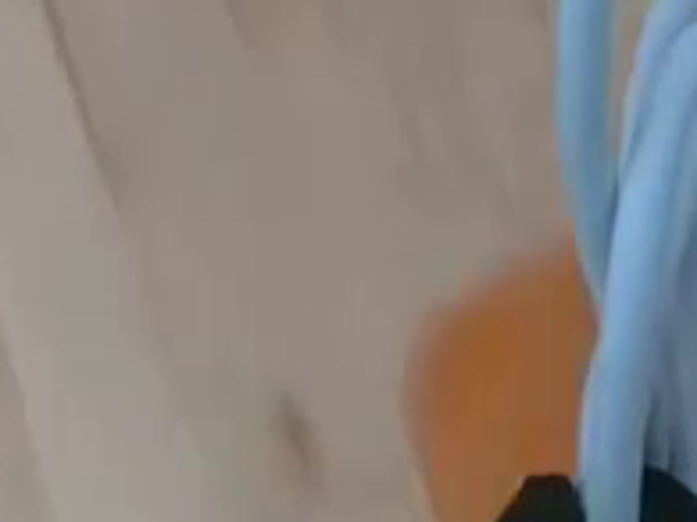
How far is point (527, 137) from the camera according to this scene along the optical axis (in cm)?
24.3

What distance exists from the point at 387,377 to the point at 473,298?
26 mm

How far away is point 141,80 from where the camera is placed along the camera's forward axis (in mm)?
303

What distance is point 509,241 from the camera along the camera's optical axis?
0.791 feet

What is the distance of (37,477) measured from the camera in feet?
0.980

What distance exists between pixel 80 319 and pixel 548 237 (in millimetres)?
127

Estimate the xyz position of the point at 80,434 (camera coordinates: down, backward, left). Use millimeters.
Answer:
(43, -293, 66)

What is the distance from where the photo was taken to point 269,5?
0.939 ft

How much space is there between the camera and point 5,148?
32.6 cm

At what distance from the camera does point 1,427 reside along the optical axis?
30.8 cm

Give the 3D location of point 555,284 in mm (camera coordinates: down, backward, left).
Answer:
(5, -234, -43)

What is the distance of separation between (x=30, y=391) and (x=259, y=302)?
73 mm

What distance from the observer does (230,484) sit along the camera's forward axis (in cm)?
26.7

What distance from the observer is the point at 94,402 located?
0.293 metres

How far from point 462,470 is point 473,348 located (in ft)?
0.083

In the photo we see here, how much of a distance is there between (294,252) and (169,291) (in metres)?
0.037

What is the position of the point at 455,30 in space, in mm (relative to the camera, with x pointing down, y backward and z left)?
(-51, -257, -24)
